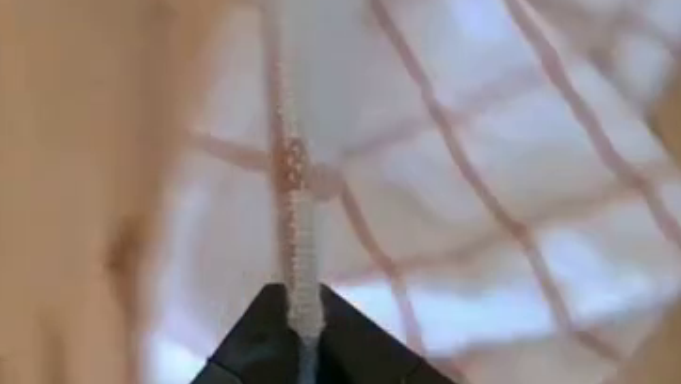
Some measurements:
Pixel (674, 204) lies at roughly 295 millimeters from the camera.
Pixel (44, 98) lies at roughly 281 millimeters from the camera.
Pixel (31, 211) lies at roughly 261 millimeters from the camera.
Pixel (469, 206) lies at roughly 284 millimeters from the camera.
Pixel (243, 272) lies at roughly 265 millimeters from the camera.
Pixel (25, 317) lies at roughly 244 millimeters from the camera.
